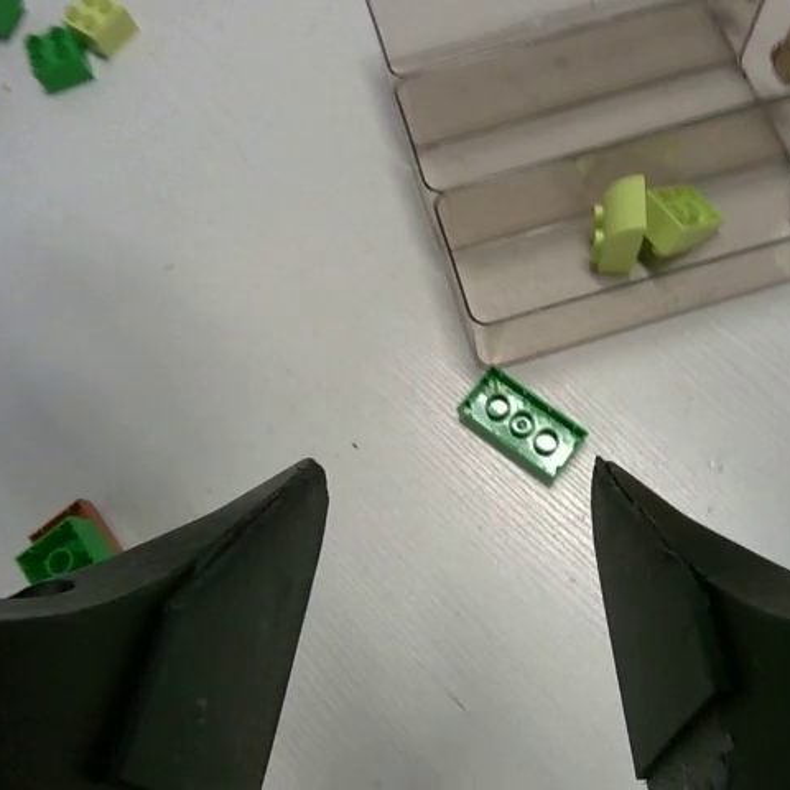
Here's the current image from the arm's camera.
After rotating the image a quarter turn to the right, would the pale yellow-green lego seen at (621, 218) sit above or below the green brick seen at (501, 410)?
Below
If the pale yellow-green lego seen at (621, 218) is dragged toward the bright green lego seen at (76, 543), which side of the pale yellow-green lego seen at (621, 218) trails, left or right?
Right
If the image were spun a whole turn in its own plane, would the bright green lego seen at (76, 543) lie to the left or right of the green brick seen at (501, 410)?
Left
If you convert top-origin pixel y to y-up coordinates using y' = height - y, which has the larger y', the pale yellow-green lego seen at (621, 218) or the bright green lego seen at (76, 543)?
The pale yellow-green lego
